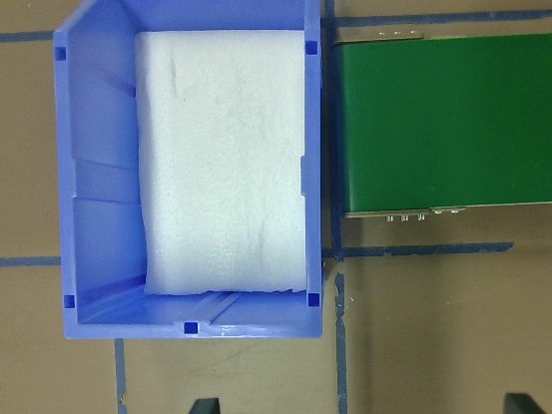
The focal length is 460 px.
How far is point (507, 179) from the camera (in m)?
0.411
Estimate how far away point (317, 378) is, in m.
0.498
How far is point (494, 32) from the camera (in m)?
0.477
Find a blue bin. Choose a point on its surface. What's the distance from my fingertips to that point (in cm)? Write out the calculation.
Where the fingertips would meet: pixel (358, 407), depth ≈ 16.0 cm
Blue bin: pixel (105, 301), depth ≈ 39.9 cm
Ahead = object depth - fingertip depth = 39.9 - 16.0 = 23.9 cm
Right of the fingertips ≈ -19.9 cm
Down from the fingertips ≈ -0.5 cm
Total distance = √(ahead² + right² + down²) = √(23.9² + (-19.9)² + (-0.5)²) = 31.1 cm
